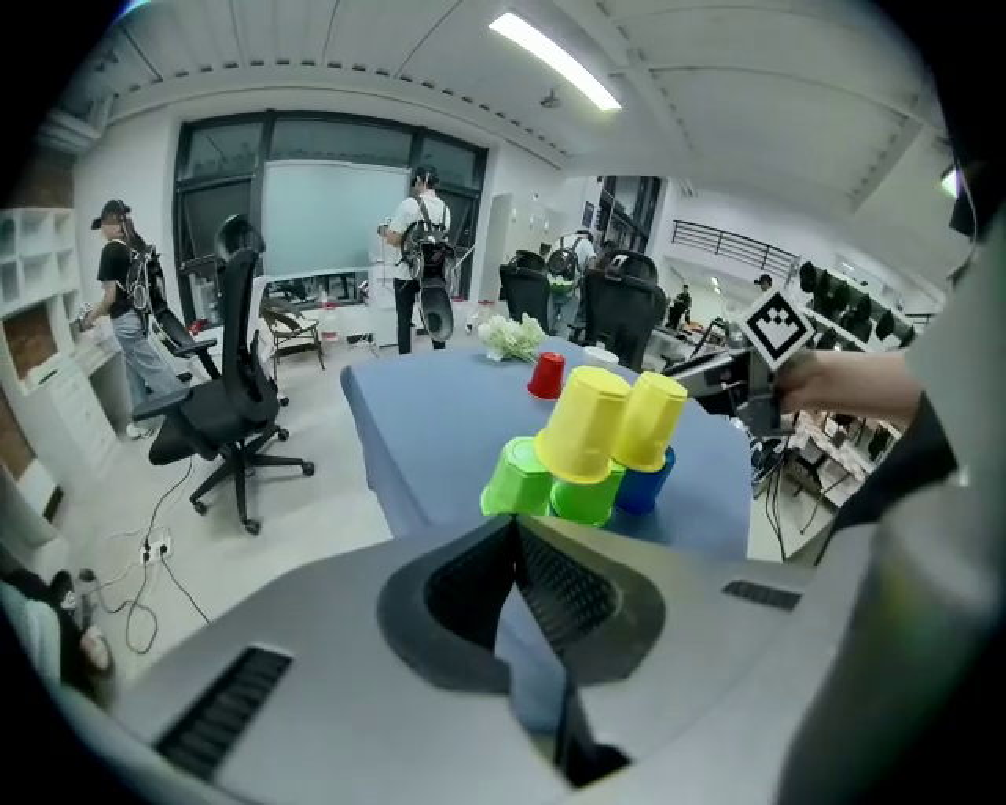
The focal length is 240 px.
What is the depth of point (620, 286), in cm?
104.7
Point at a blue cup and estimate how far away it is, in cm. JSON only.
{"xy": [640, 488], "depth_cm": 23.7}
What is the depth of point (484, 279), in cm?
301.1
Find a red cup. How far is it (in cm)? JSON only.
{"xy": [546, 384], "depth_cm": 44.2}
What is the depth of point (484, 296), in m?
3.12
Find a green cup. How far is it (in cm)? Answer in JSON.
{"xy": [519, 488], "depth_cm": 19.3}
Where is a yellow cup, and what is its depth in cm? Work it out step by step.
Pixel: (574, 442)
Endpoints: (551, 416), (615, 433)
Span in the image = sqrt((615 - 551)^2 + (433 - 416)^2) = 66 px
Actual span: about 5.1 cm
Depth = focal length * actual span / span in the image = 240 * 5.1 / 66 = 18.5 cm
